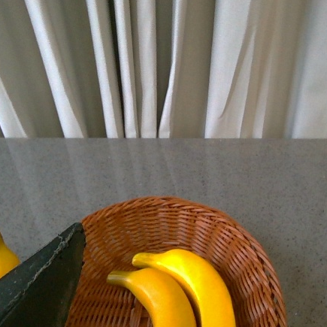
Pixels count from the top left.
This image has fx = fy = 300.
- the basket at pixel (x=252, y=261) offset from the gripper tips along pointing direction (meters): 0.141
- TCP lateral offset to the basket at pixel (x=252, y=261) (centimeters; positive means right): 6.1
